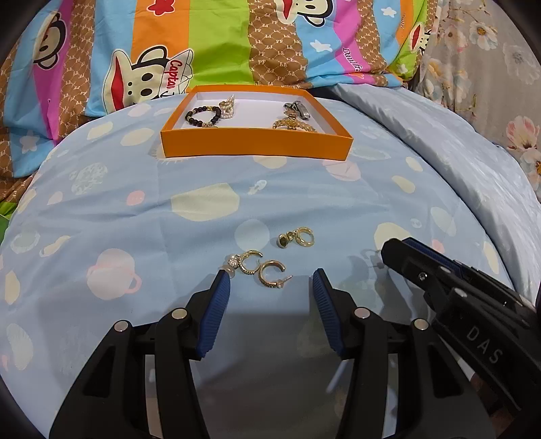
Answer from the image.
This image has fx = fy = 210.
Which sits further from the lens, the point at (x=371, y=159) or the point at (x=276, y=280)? the point at (x=371, y=159)
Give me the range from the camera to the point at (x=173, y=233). about 13.9 centimetres
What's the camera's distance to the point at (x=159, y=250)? about 13.0 centimetres
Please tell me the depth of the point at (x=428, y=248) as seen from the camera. about 11.4 centimetres
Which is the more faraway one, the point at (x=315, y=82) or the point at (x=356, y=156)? the point at (x=315, y=82)
